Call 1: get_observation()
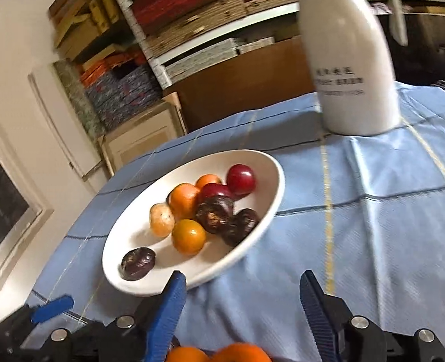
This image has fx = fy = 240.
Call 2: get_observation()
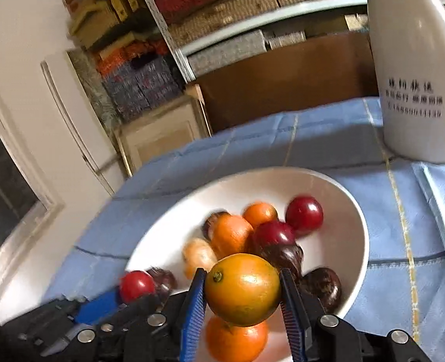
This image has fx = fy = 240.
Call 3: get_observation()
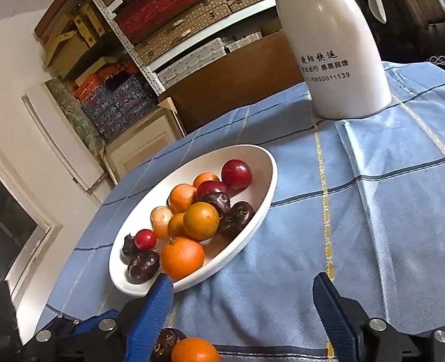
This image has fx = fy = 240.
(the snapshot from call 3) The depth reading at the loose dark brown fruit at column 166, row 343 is 16.3 cm.
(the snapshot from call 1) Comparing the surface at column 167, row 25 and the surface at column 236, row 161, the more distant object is the surface at column 167, row 25.
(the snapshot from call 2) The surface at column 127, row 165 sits 145.8 cm from the camera.
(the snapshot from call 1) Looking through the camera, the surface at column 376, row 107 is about 29.0 cm away.
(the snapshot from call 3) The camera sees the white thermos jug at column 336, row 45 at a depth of 26.9 cm.
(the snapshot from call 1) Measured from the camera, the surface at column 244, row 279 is 20.7 cm away.
